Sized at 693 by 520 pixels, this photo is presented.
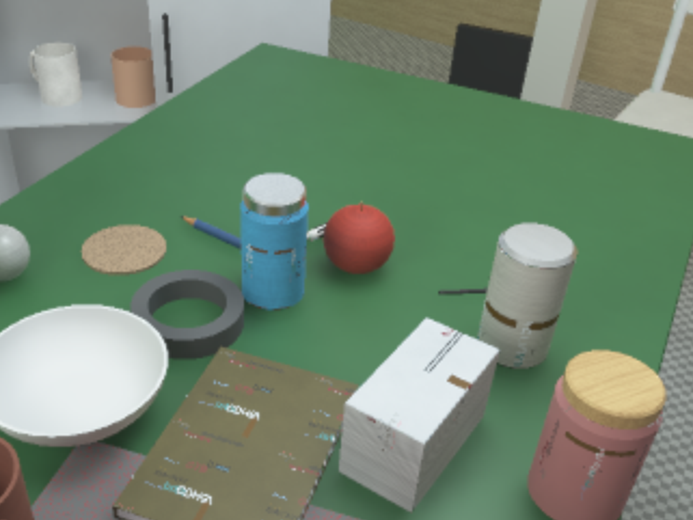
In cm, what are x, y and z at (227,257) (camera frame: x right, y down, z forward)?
(-13.0, -0.2, 87.3)

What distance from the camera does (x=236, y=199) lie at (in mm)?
973

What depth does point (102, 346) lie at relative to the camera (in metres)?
0.72

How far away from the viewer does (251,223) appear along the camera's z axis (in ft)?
2.44

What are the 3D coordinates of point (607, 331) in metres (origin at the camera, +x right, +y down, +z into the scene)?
(0.254, 0.070, 0.815)

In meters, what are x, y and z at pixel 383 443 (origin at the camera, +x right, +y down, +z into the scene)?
(0.026, 0.135, 0.595)

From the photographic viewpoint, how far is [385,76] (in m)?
1.31

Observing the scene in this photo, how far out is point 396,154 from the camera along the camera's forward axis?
1093mm

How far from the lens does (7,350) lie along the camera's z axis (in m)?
0.68

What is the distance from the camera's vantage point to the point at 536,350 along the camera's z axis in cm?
74.5

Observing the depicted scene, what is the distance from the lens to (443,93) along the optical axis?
1263 millimetres

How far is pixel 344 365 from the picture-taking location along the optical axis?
0.74 m
